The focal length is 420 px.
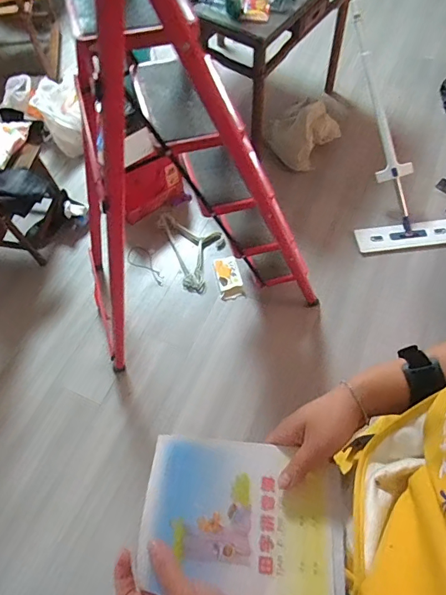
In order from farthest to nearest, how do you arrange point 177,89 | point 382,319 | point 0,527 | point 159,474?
point 382,319
point 0,527
point 177,89
point 159,474

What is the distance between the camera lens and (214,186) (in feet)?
3.745

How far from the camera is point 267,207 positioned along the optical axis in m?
1.076

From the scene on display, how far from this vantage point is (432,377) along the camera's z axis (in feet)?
1.390

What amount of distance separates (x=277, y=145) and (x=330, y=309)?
2.844ft

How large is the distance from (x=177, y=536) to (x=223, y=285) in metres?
1.307

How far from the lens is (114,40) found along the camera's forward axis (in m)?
0.603

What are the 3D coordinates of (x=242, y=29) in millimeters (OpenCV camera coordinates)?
(67, -917, 1391)

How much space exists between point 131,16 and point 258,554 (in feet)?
2.638

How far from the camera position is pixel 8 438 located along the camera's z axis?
152.2 centimetres

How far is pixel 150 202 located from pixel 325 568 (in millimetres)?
1544

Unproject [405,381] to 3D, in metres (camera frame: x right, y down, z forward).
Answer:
(0.186, 0.085, 0.428)

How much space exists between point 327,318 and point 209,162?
82.2 centimetres

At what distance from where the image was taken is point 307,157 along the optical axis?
1.910 metres

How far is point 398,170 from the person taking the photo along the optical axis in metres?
1.701

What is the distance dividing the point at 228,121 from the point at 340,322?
1063 millimetres

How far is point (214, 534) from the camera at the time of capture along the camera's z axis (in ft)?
1.376

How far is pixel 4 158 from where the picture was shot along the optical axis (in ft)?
4.922

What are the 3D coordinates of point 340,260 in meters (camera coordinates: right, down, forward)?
(0.494, -0.154, 1.742)

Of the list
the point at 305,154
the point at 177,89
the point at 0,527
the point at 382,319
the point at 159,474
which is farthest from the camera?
the point at 305,154

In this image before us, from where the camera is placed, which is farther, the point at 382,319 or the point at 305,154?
the point at 305,154

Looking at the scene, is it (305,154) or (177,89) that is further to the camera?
(305,154)
